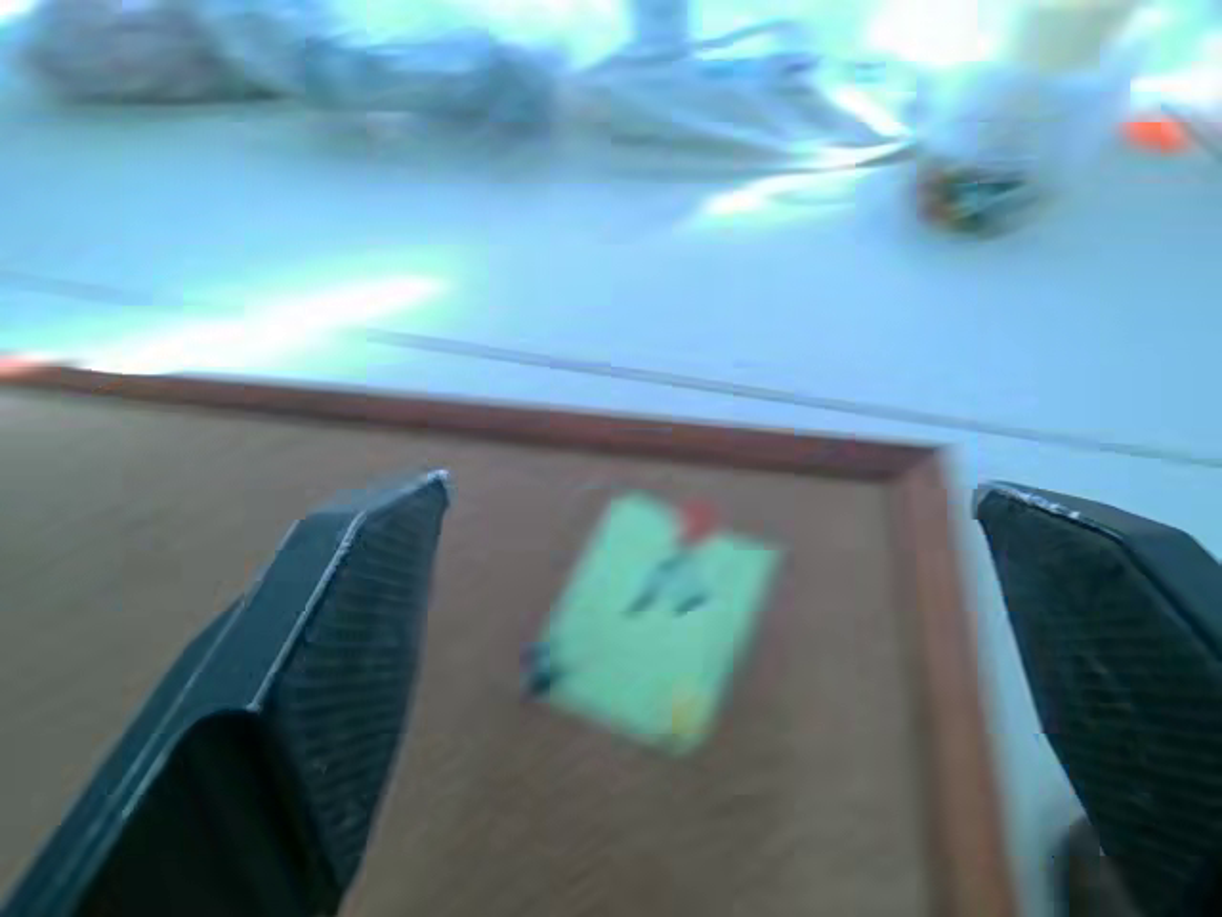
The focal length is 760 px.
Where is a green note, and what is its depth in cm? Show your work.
Pixel: (652, 625)
Edges: (567, 586), (737, 656)
Apparent size = √((737 − 567)² + (656 − 586)²) = 184 px
True size ≈ 5.4 cm
Distance = focal length × true size ÷ apparent size = 760 × 5.4 ÷ 184 = 22.3 cm
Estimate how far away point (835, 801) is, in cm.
17.7
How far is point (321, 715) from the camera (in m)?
0.06
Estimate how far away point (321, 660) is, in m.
0.06
